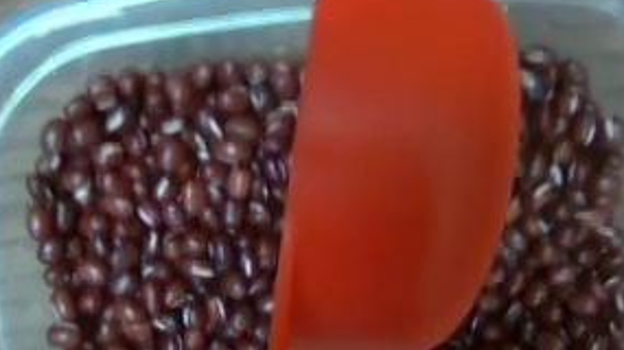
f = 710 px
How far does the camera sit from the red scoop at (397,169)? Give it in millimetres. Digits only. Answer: 96
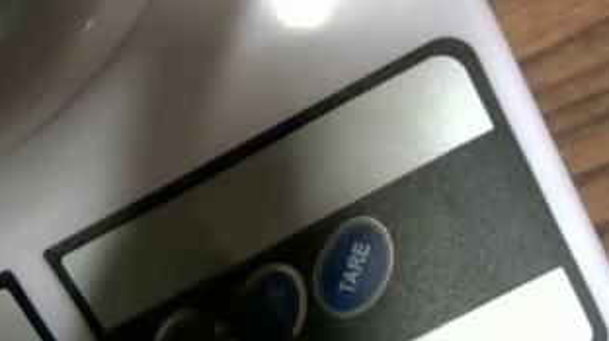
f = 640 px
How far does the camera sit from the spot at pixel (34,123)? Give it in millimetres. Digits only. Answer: 87
